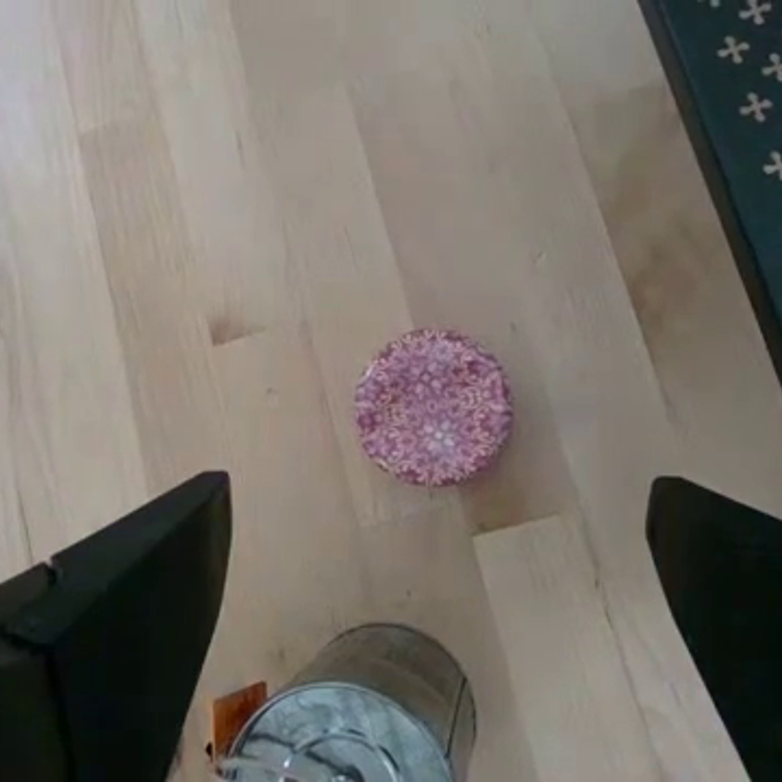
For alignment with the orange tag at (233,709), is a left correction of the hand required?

Yes

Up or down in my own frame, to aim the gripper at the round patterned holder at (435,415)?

Down

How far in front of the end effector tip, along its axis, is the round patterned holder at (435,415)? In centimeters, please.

15.6 cm

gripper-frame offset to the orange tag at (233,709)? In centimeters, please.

Left by 6.1 cm, down by 13.1 cm, forward by 8.9 cm

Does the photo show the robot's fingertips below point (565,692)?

No

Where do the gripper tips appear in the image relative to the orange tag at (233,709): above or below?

Above

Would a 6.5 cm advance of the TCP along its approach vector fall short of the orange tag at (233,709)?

Yes

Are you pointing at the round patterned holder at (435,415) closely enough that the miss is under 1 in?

No

